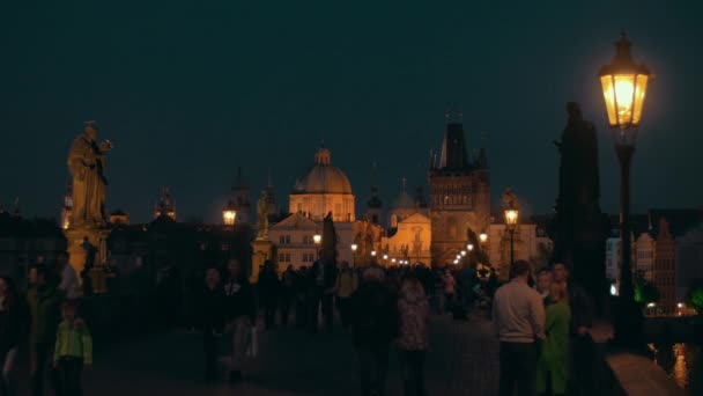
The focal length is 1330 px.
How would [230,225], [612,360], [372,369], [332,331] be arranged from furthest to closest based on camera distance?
[230,225]
[332,331]
[372,369]
[612,360]

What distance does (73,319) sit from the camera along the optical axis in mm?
12844

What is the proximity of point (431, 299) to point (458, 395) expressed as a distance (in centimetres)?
2875

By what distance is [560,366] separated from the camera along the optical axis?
11.8 meters

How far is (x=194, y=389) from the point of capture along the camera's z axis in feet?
49.0

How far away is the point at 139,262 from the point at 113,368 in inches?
1866

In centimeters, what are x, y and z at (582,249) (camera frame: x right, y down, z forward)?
(366, 82, 2111)

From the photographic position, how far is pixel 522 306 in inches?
472

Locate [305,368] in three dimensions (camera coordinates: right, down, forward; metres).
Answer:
(-0.61, 2.28, 17.81)

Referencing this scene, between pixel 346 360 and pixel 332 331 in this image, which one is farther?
pixel 332 331

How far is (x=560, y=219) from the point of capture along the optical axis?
21.7m

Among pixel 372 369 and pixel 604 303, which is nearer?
pixel 372 369

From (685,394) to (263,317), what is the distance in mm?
22691

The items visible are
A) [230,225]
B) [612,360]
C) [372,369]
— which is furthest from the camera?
[230,225]

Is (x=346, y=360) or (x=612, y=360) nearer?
(x=612, y=360)

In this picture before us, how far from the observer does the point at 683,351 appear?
105 feet

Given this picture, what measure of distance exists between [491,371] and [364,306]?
4.20 metres

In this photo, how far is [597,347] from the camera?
13500 mm

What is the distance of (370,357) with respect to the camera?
14.2m

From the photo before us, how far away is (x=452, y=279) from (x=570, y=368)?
21.4 meters

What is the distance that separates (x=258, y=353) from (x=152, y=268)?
41.7ft

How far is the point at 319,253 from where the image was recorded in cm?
2931

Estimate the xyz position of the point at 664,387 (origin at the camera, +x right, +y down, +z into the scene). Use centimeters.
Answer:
(246, 149, 1047)
